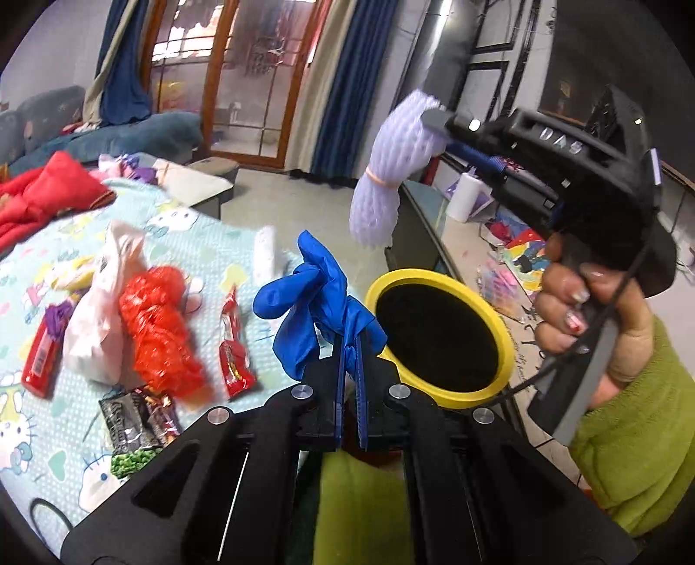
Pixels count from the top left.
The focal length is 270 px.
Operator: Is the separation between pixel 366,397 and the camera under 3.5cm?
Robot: no
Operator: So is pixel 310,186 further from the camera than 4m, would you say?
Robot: no
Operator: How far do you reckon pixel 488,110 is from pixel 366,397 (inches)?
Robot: 66.4in
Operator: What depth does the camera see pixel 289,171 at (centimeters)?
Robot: 208.5cm
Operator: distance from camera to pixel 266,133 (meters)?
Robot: 2.086m
